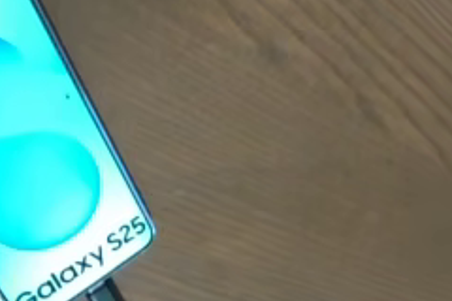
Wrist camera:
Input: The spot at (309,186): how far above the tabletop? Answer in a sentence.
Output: It's 0.0 cm up.
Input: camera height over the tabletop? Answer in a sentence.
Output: The camera is at 26.6 cm.
